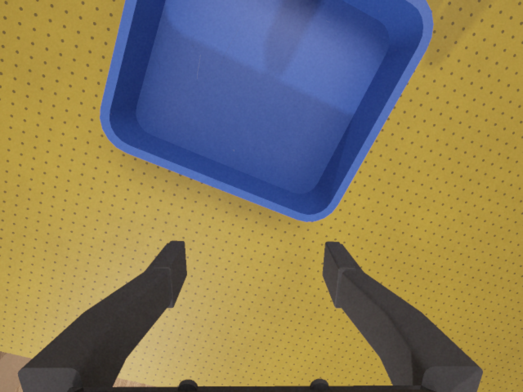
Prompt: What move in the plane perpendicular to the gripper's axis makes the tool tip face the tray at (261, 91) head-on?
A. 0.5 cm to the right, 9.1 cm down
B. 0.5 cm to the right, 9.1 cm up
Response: B

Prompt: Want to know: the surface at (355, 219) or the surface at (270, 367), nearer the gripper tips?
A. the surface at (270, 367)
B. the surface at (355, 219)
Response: B

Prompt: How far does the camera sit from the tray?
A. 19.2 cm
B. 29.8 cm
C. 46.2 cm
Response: A

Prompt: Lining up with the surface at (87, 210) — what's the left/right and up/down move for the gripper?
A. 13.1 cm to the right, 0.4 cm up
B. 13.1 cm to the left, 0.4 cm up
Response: B

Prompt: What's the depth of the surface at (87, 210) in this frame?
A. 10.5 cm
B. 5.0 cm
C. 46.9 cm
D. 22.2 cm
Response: D

